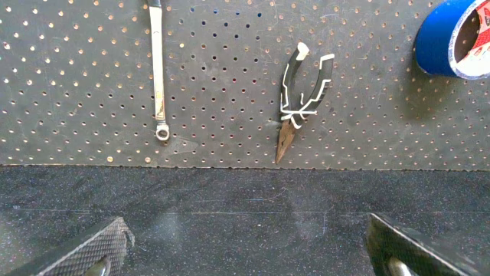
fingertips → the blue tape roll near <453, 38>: 32 cm
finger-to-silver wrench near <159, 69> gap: 26 cm
